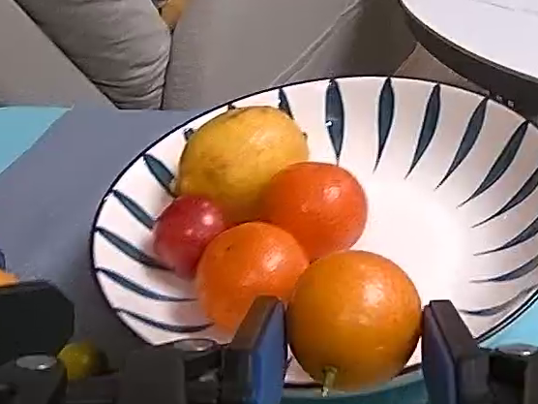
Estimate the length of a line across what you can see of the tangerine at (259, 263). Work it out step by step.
Physical size ~ 3.9 cm
Opposite edges: (198, 298), (297, 243)
Size in pixels = sqrt((297 - 198)**2 + (298 - 243)**2) = 113 px
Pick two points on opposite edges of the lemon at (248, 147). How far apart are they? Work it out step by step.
Physical size ~ 4.8 cm
Opposite edges: (206, 197), (281, 110)
Size in pixels = sqrt((281 - 206)**2 + (197 - 110)**2) = 115 px
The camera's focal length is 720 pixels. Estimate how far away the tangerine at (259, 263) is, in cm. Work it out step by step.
Distance from the camera = focal length * physical size / size in pixels = 720 * 3.9 / 113 = 24.8 cm
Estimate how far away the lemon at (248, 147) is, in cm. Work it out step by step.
Distance from the camera = focal length * physical size / size in pixels = 720 * 4.8 / 115 = 30.1 cm
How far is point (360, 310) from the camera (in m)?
0.136
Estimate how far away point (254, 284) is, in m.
0.231
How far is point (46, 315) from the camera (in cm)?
14.5
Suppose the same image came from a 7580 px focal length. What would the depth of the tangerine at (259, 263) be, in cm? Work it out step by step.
Distance from the camera = focal length * physical size / size in pixels = 7580 * 3.9 / 113 = 261.6 cm
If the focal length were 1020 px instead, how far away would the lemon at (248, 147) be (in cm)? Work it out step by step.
Distance from the camera = focal length * physical size / size in pixels = 1020 * 4.8 / 115 = 42.6 cm
